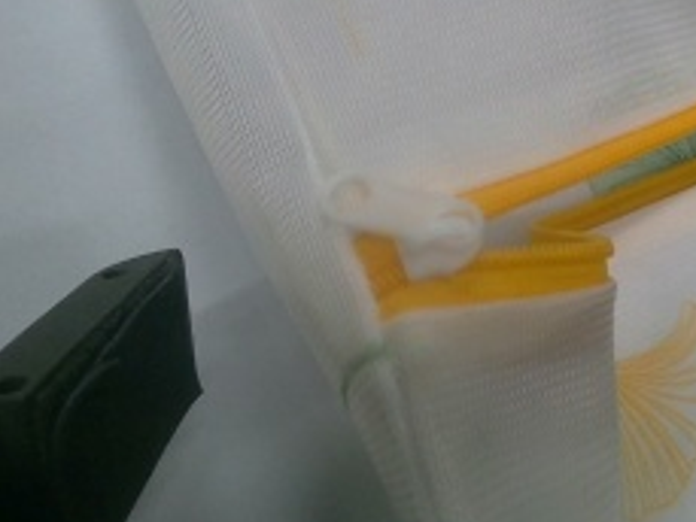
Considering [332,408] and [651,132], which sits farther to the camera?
[651,132]

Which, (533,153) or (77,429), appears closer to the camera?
(77,429)

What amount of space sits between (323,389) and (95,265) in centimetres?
4.5

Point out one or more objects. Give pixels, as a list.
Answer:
- zipper [515,274]
- small white knot [408,220]

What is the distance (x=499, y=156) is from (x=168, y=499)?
0.083m

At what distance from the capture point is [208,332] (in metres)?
0.118

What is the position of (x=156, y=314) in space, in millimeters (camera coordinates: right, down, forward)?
(-24, 7, 84)

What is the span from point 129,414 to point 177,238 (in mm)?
48

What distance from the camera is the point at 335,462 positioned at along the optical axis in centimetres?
11.1

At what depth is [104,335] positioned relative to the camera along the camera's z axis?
73 mm

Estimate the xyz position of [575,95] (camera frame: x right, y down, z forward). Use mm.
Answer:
(46, -34, 129)

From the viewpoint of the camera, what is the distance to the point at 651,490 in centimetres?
11.4

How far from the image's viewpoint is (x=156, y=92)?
0.412 ft

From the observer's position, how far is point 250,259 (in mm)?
121

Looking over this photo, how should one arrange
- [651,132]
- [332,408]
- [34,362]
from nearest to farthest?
[34,362]
[332,408]
[651,132]

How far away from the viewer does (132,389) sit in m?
0.078

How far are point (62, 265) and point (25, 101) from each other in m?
0.031

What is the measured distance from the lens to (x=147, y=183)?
12.1 centimetres
